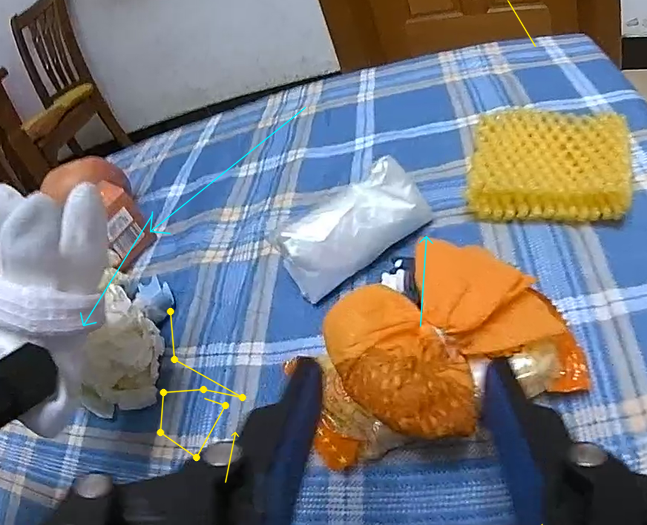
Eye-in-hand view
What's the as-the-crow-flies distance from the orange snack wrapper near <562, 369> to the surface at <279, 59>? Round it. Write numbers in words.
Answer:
Sixty-three inches
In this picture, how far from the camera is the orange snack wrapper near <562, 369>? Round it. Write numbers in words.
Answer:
Five inches
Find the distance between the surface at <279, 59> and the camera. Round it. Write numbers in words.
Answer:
Sixty inches
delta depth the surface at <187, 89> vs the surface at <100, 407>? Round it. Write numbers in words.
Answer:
Fifty-eight inches
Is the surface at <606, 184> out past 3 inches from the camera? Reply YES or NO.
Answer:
YES
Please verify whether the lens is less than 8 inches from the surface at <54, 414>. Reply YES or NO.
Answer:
YES
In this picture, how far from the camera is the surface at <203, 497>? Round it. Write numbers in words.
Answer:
Three inches
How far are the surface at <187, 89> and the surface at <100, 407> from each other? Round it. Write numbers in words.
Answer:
Sixty-eight inches
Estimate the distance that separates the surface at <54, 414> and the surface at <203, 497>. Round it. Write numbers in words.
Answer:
Four inches
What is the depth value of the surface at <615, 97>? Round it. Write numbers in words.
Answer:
Nine inches
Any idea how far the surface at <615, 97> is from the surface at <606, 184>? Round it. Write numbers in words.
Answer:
Five inches
